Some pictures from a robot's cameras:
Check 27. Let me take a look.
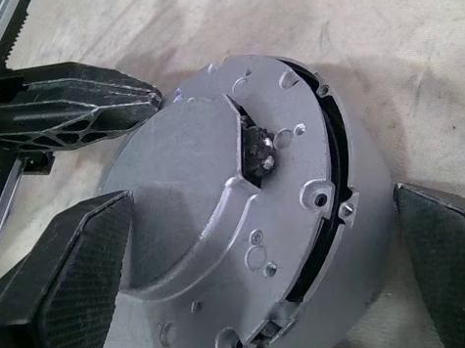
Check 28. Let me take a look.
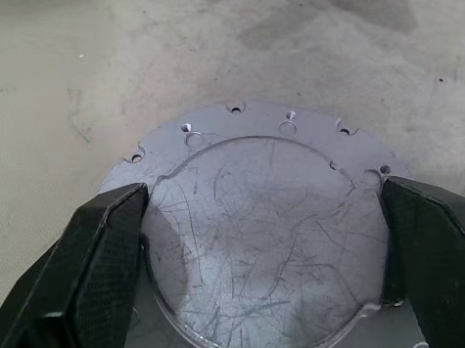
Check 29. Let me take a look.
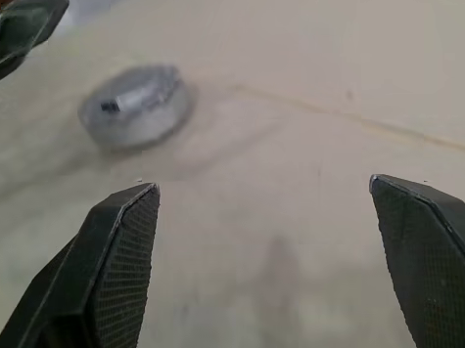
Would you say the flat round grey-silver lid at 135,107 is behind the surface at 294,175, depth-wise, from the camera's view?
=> Yes.
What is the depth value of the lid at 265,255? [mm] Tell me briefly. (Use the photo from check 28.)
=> Around 93 mm.
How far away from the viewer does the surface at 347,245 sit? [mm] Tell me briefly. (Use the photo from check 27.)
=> Around 81 mm.
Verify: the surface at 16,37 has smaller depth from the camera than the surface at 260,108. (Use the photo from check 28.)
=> No.
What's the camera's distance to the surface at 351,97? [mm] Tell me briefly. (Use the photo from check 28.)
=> Estimated at 150 mm.
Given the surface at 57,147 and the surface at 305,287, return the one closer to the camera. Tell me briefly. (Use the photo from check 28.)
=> The surface at 305,287 is nearer.
